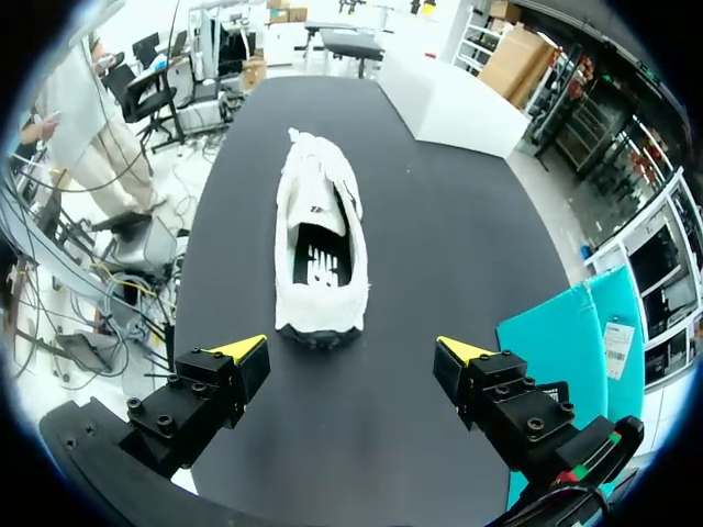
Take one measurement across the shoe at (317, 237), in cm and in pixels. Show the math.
Actual size ≈ 7.8 cm
Opposite edges: (275, 238), (362, 237)
Size in the image = √((362 − 275)² + (238 − 237)²) = 87 px
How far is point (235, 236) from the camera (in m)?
0.28
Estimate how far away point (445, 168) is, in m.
0.42
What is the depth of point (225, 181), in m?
0.32
